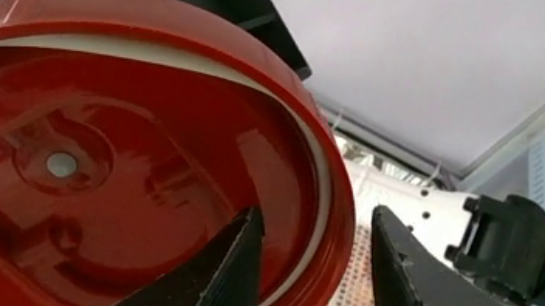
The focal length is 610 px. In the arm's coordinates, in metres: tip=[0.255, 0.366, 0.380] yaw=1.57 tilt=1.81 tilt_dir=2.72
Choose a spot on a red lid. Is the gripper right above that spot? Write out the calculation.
Red lid: pixel (58, 141)
Where the gripper would land: (313, 212)
Error right in the image ≈ -0.011 m
Error up in the image ≈ -0.005 m (measured parallel to the ground, though from here the point appears above the landing spot)
Image right, in the arm's axes = (cos(yaw), sin(yaw)) = (cos(1.57), sin(1.57)) = (0.001, 1.000)
Image up, in the arm's axes = (-sin(yaw), cos(yaw)) = (-1.000, 0.001)
Move = error right × image right + error up × image up = -0.011 × (0.001, 1.000) + (-0.005) × (-1.000, 0.001) = (0.005, -0.011) m
Target = tip + move = (0.255, 0.366) + (0.005, -0.011) = (0.260, 0.355) m
Distance to move = √(0.005² + (-0.011)²) = 0.012 m
Lined up (within 0.02 m)? 0.012 < 0.02, so yes
